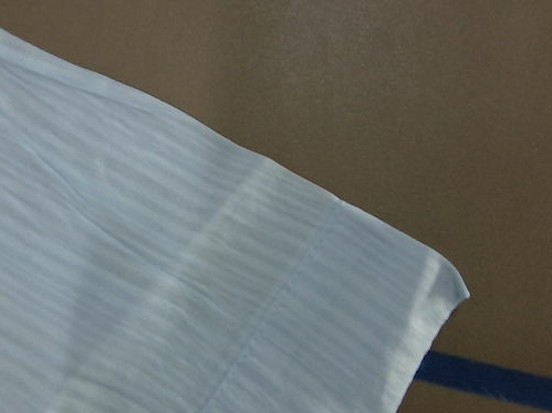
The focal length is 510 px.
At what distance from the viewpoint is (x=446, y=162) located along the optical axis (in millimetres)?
165

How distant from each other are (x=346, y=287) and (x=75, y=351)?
0.09m

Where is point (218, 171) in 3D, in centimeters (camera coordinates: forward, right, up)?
(16.3, -1.8, 1.1)

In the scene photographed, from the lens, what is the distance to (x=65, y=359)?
15.5 centimetres

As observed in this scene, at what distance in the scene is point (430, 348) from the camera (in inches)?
6.27

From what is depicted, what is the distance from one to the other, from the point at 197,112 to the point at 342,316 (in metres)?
0.08

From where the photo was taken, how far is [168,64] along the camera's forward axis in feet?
0.55

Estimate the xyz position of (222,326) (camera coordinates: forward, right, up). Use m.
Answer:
(0.157, -0.016, -0.037)

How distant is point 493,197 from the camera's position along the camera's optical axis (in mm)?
164

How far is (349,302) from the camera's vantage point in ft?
0.52

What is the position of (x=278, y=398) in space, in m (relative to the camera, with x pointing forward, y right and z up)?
(0.155, 0.001, -0.058)

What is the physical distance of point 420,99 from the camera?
0.547ft

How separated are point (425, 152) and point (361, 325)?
0.06 m

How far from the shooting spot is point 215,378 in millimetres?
156

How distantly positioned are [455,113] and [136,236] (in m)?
0.11

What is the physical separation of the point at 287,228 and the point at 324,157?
0.03m

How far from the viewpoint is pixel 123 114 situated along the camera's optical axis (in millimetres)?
164

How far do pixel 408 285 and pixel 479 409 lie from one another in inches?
1.69
